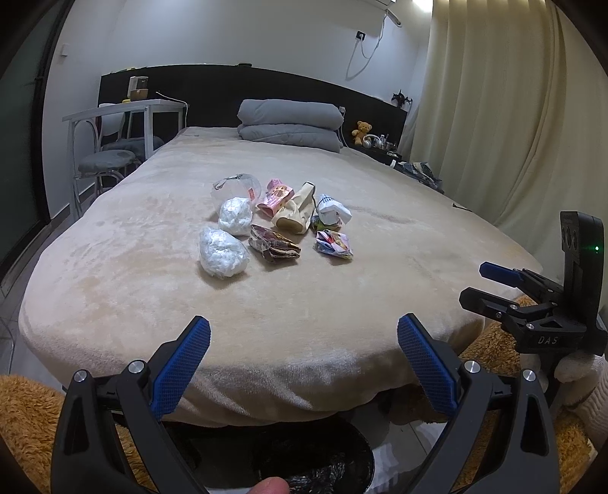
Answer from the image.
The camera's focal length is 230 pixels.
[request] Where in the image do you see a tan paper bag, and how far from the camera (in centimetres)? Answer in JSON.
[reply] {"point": [298, 213], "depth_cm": 34.7}
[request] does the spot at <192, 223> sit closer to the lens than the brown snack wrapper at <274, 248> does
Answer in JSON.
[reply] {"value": false}
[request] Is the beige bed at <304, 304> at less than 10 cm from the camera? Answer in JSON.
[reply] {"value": false}
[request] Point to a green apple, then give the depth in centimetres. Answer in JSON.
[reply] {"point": null, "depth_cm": null}
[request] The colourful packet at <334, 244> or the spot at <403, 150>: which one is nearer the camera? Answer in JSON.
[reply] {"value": "colourful packet at <334, 244>"}
